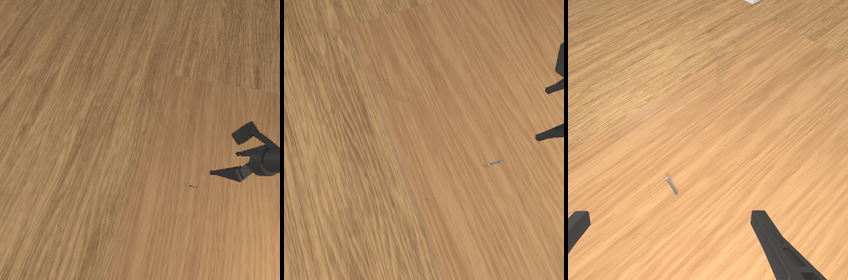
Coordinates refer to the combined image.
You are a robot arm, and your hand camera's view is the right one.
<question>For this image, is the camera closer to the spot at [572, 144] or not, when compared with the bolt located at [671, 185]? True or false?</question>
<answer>false</answer>
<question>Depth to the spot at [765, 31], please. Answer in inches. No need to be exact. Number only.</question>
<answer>16</answer>
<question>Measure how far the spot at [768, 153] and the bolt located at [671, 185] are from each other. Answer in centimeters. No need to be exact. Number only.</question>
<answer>16</answer>
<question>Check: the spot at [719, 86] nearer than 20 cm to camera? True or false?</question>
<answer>false</answer>
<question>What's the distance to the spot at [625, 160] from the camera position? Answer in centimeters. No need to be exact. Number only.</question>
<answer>27</answer>
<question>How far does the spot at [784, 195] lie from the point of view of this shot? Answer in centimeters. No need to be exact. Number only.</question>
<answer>25</answer>
